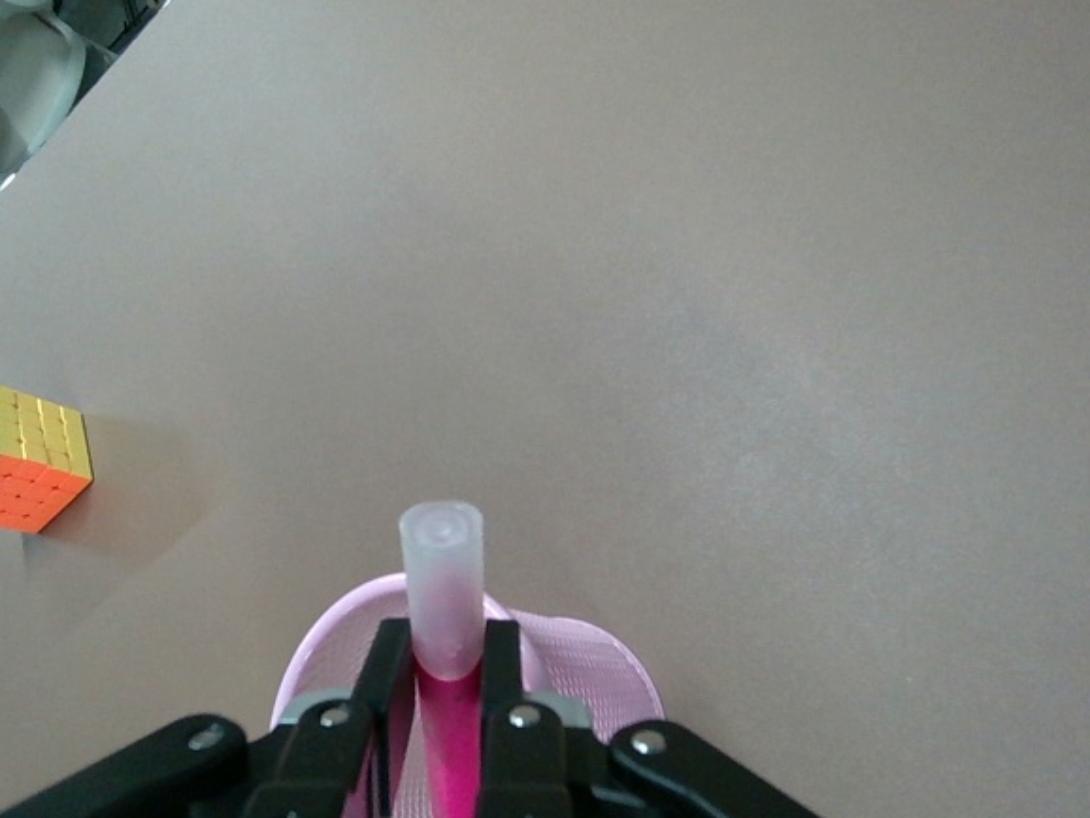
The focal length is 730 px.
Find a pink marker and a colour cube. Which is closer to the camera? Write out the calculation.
Pink marker: at (442, 532), depth ≈ 13.8 cm
Colour cube: at (10, 460), depth ≈ 41.2 cm
Compare the depths: 13.8 < 41.2
Answer: pink marker
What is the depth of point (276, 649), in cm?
33.8
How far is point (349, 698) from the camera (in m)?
0.127
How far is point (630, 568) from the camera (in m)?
0.268
